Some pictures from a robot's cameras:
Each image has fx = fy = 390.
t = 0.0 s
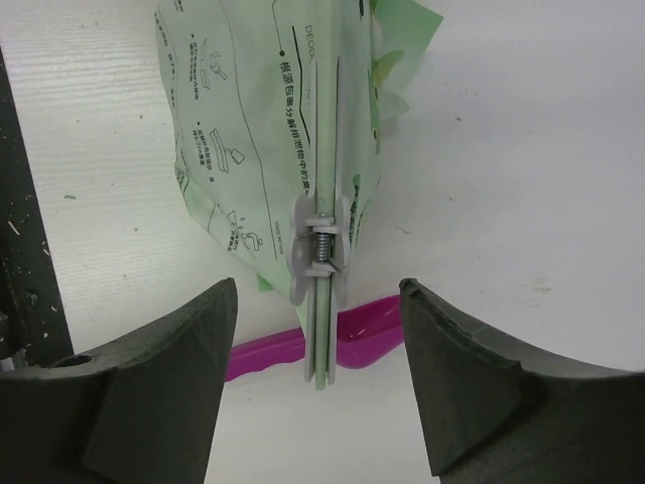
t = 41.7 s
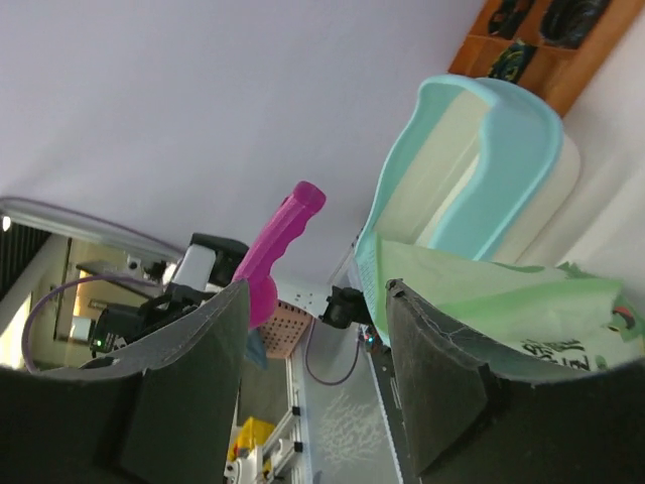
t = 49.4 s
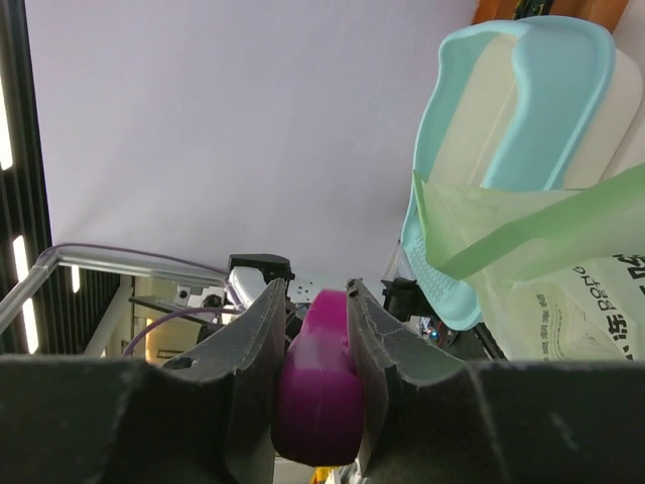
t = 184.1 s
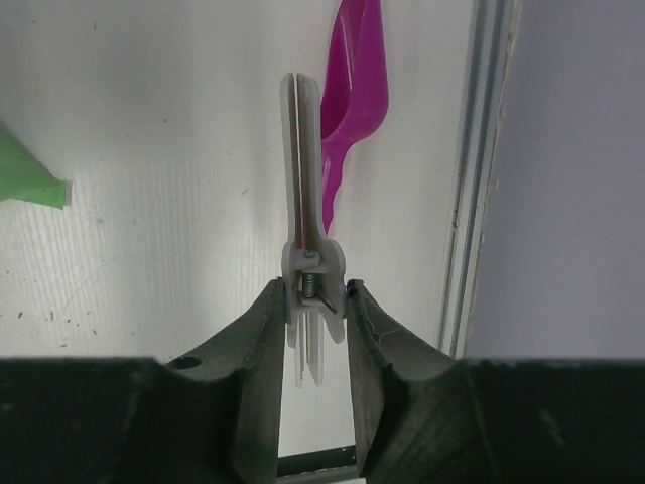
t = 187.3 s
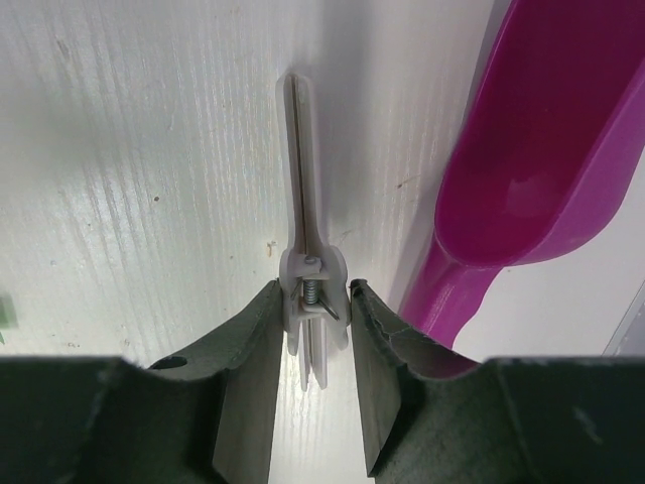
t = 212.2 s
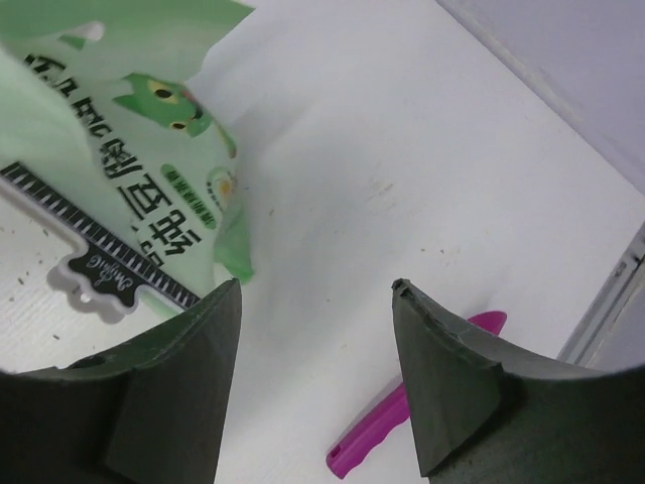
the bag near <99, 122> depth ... 25 centimeters
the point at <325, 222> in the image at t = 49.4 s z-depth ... 107 centimeters
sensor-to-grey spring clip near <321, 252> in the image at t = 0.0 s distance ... 15 centimeters
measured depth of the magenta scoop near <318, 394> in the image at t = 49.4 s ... 9 centimeters
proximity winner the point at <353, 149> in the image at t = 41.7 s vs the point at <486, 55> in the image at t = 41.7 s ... the point at <486, 55> in the image at t = 41.7 s
